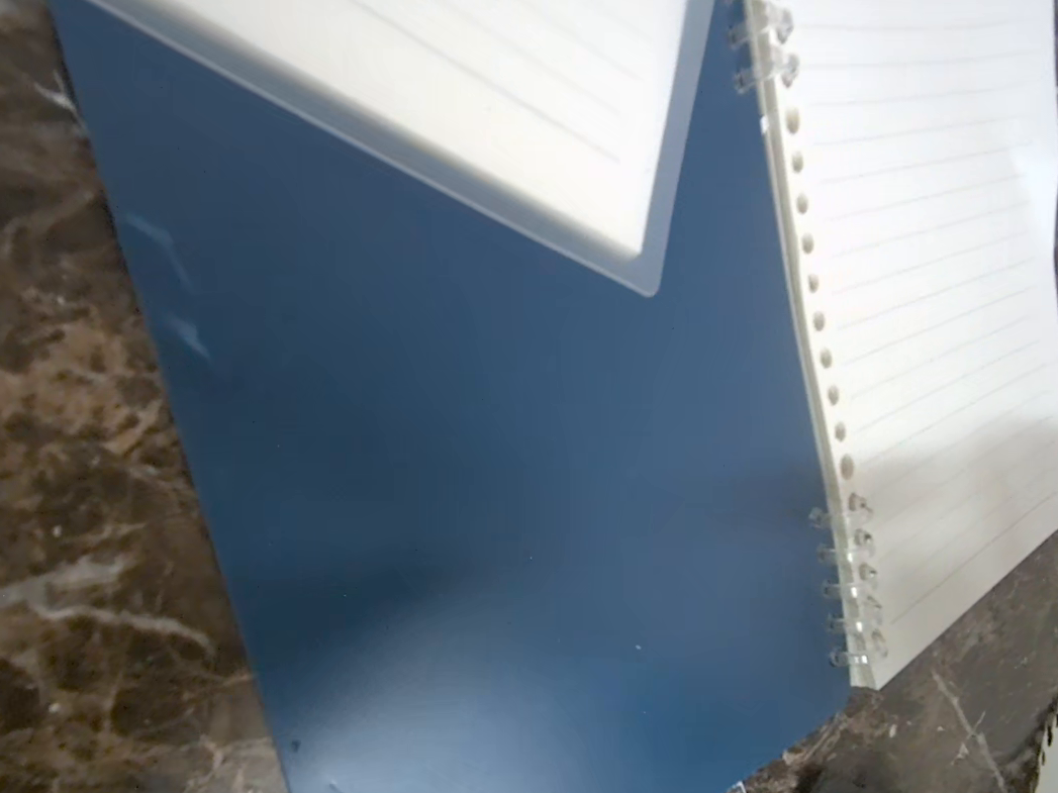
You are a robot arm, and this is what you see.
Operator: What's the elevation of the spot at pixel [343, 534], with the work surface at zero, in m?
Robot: 0.000 m.
